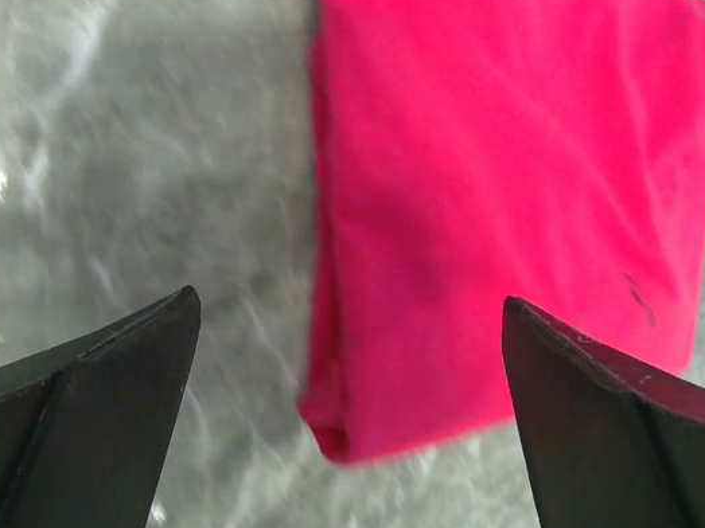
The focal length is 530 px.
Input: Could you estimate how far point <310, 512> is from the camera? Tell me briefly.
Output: Point <310, 512> appears at a camera distance of 22.2 cm.
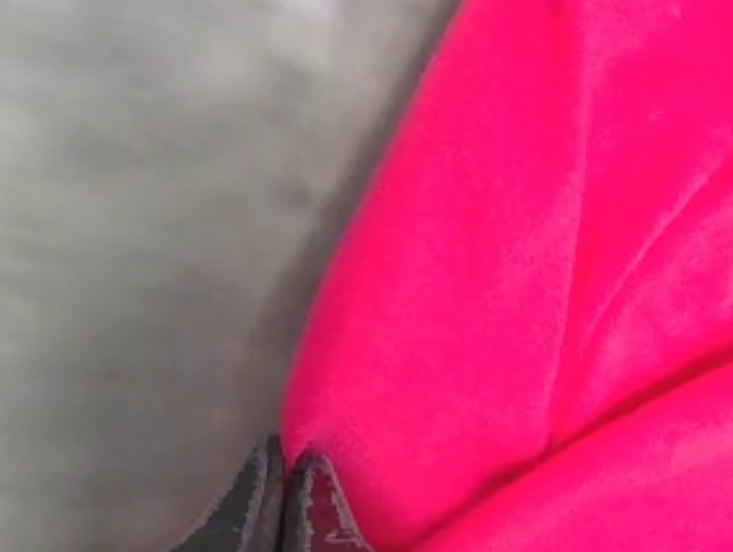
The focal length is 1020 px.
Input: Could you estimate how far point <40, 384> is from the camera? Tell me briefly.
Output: Point <40, 384> appears at a camera distance of 14.7 cm.
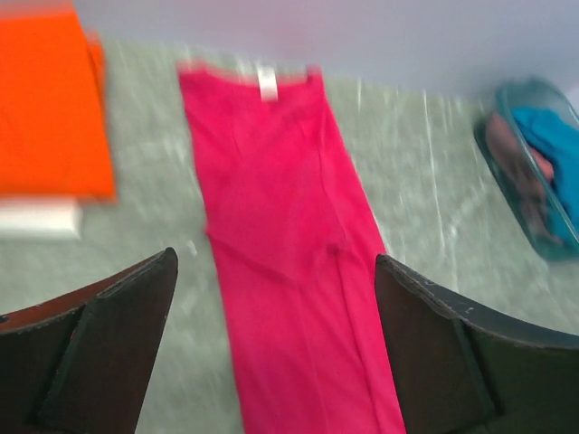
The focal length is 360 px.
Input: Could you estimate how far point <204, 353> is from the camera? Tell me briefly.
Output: Point <204, 353> appears at a camera distance of 35.0 cm.
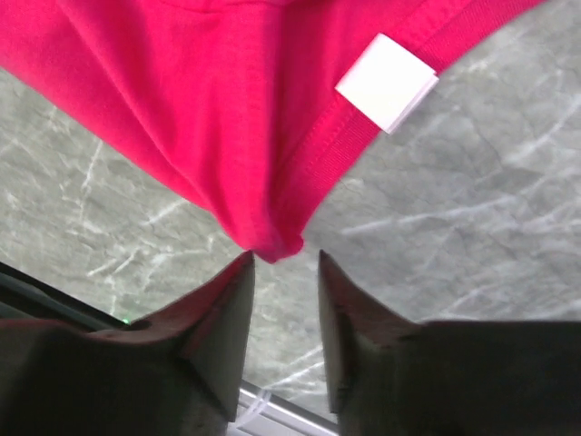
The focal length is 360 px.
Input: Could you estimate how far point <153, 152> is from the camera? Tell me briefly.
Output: Point <153, 152> appears at a camera distance of 15.5 cm.
